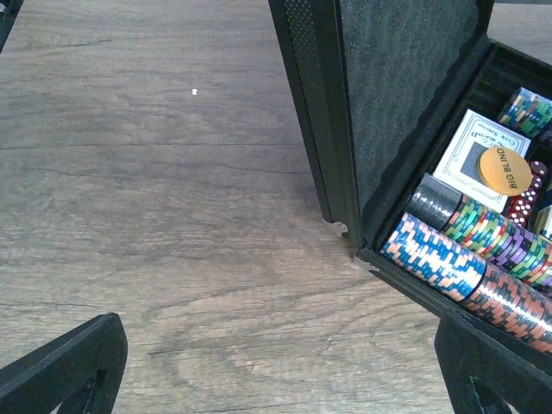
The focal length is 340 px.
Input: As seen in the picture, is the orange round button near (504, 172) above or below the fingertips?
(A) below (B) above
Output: (B)
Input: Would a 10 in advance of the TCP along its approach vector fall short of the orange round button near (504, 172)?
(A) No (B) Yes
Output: (A)
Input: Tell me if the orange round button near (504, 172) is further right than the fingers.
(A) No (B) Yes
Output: (B)
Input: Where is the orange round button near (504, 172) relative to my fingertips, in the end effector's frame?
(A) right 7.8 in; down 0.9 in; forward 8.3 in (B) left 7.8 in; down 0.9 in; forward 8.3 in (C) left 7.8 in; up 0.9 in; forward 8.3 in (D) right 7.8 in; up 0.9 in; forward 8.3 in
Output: (A)
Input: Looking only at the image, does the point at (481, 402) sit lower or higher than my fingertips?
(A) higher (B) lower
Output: (B)
